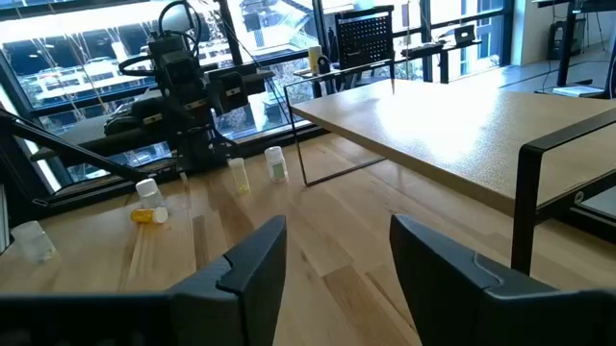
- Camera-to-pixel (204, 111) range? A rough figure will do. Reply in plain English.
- The camera is 56 cm from pixel (204, 111).
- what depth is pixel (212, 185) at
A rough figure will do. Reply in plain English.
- 64 cm from the camera.
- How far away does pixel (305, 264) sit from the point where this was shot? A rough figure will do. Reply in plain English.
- About 37 cm.
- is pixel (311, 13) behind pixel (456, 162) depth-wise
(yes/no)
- yes
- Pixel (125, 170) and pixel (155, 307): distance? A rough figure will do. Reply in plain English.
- The distance is about 74 cm.
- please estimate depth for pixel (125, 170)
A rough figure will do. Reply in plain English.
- The camera is 66 cm from pixel (125, 170).
